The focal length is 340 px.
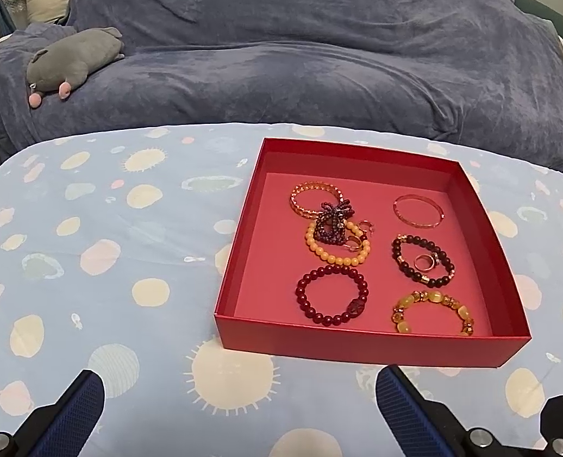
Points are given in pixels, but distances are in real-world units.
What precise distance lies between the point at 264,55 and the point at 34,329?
100.7cm

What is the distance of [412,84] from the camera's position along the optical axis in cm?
87.7

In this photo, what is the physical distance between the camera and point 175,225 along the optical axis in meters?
0.34

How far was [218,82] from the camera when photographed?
2.866ft

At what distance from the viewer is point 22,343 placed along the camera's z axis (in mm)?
224

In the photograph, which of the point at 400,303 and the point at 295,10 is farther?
the point at 295,10

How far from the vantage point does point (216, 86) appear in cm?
87.0

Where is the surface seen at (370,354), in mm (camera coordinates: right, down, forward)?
(65, 87, 220)

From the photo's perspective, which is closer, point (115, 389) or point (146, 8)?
point (115, 389)

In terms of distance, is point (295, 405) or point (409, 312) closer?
point (295, 405)

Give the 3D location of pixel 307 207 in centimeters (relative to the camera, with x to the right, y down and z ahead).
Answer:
(2.8, -2.3, 36.2)

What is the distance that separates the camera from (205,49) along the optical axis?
1.13 meters

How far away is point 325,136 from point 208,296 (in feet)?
1.06

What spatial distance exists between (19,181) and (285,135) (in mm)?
444

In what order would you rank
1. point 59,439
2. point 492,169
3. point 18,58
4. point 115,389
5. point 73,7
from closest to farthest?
point 59,439 → point 115,389 → point 492,169 → point 18,58 → point 73,7

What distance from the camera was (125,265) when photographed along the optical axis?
0.30 m

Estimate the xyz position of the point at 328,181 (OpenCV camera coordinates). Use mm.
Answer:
(57, -57, 399)

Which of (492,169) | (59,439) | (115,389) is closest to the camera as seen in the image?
(59,439)

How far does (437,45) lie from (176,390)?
136.6 cm

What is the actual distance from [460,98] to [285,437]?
3.340 feet

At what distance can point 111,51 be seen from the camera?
105.2cm

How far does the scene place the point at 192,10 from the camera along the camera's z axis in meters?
1.12

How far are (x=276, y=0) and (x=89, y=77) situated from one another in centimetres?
73.7
